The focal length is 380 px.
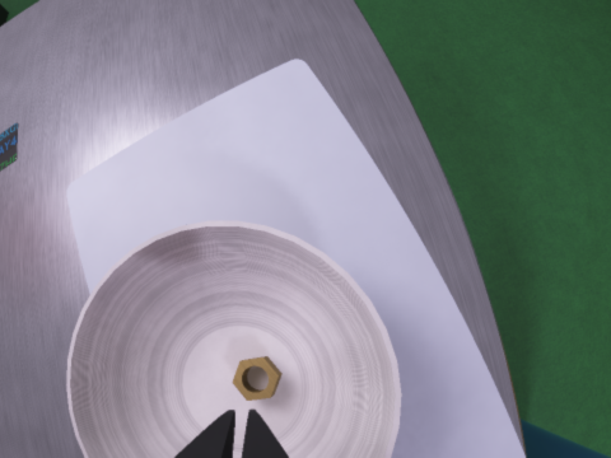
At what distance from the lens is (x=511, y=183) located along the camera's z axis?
2.965 feet

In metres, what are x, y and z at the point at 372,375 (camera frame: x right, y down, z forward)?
(0.036, 0.078, 0.190)

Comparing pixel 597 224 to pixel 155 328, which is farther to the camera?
pixel 597 224

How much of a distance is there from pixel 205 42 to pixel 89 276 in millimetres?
232

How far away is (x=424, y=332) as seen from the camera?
0.759 feet

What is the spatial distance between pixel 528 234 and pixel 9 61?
1.109 meters

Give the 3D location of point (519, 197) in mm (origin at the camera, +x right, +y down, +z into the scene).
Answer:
(562, -80, 891)

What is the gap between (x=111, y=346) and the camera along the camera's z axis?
213 mm

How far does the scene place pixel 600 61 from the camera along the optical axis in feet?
3.210

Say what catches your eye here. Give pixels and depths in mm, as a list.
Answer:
- bowl [217,317]: 242 mm
- nut [247,387]: 221 mm

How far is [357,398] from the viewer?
19.9cm

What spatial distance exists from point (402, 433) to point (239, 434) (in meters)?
0.105

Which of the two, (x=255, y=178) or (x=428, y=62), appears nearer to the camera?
(x=255, y=178)

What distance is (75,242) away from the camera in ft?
0.906

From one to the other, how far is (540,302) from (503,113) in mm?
524

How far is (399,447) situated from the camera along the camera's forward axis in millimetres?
212

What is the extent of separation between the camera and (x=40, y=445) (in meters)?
0.230
